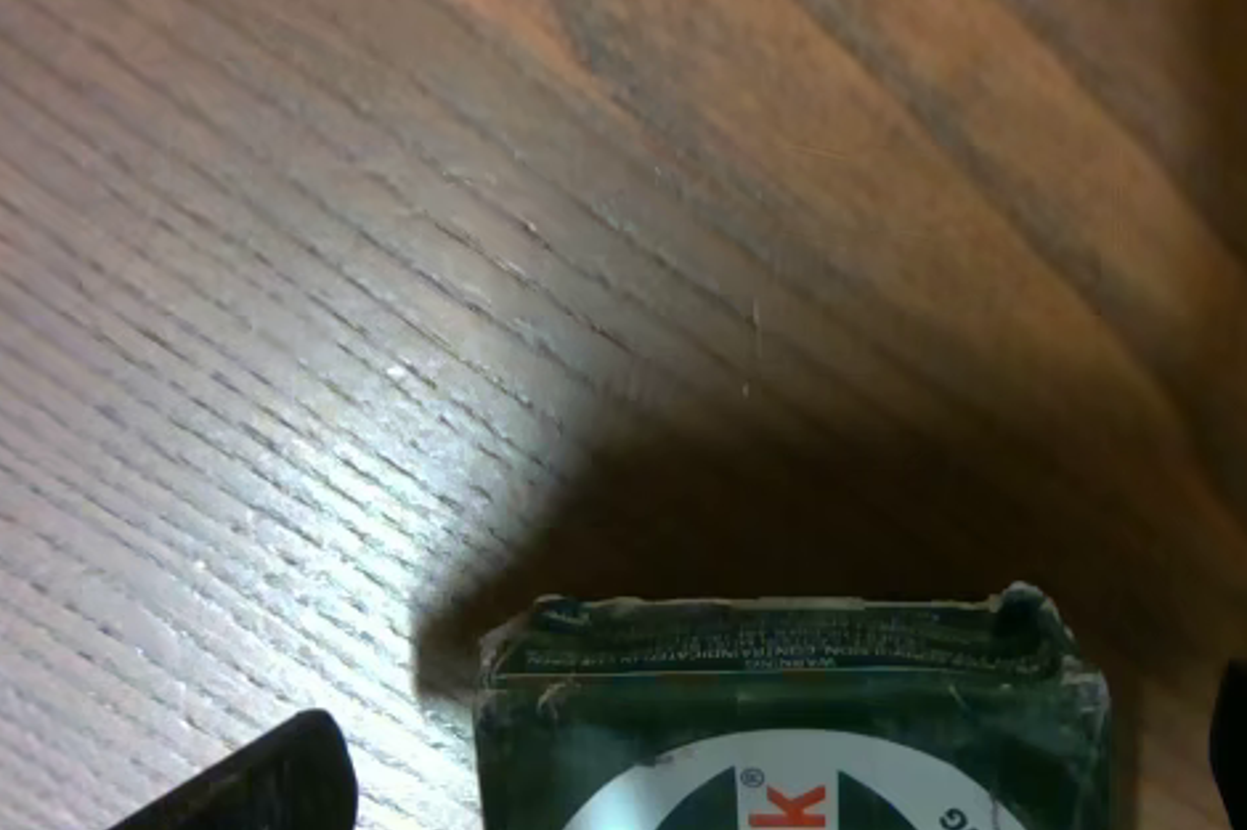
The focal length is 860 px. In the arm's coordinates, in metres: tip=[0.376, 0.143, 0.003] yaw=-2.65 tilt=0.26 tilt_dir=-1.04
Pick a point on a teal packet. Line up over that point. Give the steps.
Teal packet: at (776, 762)
Going straight down, the gripper lands at: (751, 765)
Gap right in the image ≈ 0.002 m
Gap up in the image ≈ 0.007 m
Image right, in the arm's axes = (cos(yaw), sin(yaw)) = (cos(-2.65), sin(-2.65)) = (-0.882, -0.472)
Image up, in the arm's axes = (-sin(yaw), cos(yaw)) = (0.472, -0.882)
Move = gap right × image right + gap up × image up = 0.002 × (-0.882, -0.472) + 0.007 × (0.472, -0.882) = (0.002, -0.007) m
Target = tip + move = (0.376, 0.143) + (0.002, -0.007) = (0.378, 0.136) m
Distance to move = √(0.002² + (-0.007)²) = 0.007 m
Already lined up (within 0.02 m)? 0.007 < 0.02, so yes
